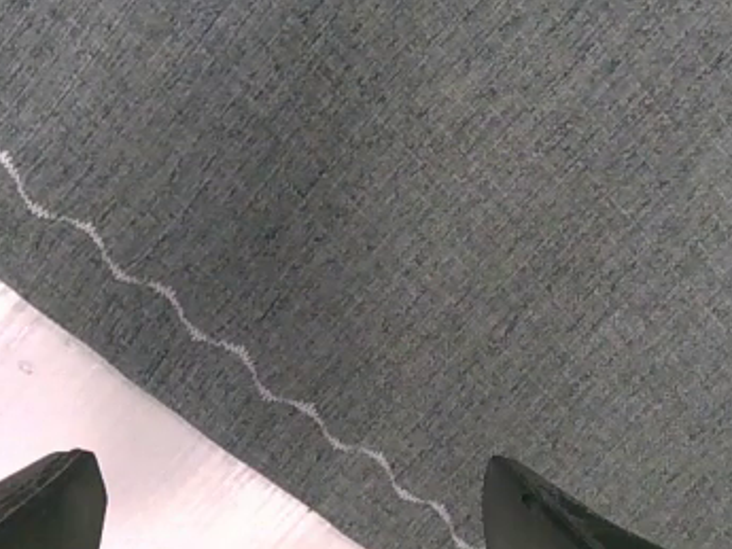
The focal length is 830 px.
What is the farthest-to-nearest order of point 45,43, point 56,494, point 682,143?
point 682,143, point 45,43, point 56,494

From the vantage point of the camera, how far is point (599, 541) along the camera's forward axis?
0.312 ft

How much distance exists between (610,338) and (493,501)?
0.285 feet

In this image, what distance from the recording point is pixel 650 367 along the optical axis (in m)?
0.211

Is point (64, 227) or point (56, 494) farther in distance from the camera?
point (64, 227)

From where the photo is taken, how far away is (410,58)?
0.614ft

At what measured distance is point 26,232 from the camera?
180 millimetres

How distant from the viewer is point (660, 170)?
201mm

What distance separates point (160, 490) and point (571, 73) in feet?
0.459

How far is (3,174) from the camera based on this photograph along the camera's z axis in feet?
0.582

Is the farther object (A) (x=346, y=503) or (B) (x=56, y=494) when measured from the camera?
(A) (x=346, y=503)

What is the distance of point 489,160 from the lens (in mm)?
194

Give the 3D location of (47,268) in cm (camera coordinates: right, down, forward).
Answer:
(-7.2, -0.1, 18.2)

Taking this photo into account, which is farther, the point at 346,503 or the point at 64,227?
the point at 346,503

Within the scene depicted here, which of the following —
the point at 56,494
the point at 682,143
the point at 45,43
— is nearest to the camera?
the point at 56,494

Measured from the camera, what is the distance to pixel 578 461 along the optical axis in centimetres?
21.3

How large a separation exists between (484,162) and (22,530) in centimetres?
13.2

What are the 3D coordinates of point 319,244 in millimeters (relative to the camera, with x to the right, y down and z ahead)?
(-11, -6, 193)

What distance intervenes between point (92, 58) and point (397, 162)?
7.1cm

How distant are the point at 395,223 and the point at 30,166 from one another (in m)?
0.083

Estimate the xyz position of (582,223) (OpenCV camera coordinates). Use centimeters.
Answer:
(5.2, -1.1, 20.1)

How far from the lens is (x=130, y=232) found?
185 millimetres

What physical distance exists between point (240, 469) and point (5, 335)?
0.065m
